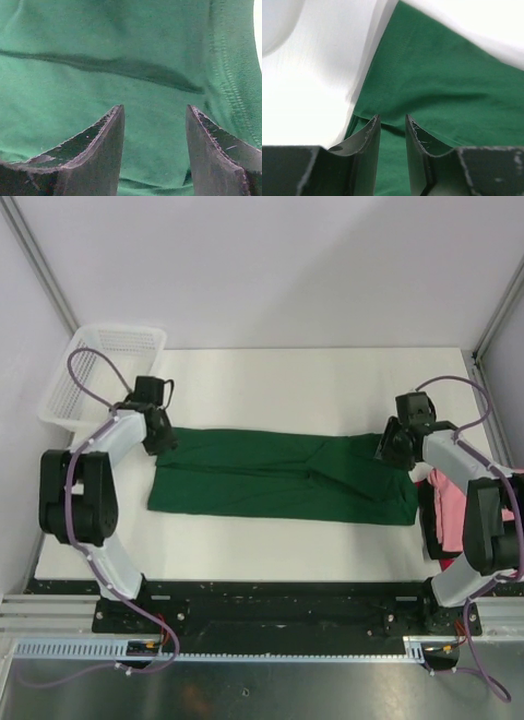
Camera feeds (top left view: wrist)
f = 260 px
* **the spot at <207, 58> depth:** 6.7 inches
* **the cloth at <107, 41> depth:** 7.2 inches
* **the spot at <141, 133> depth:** 8.4 inches
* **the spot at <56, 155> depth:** 3.3 inches
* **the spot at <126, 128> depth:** 8.4 inches
